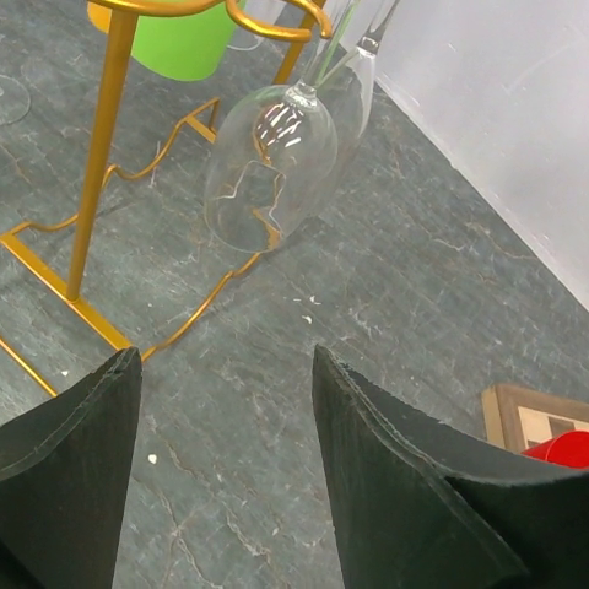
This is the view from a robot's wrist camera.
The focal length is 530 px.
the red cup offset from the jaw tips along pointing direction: 53 mm
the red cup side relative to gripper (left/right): Right
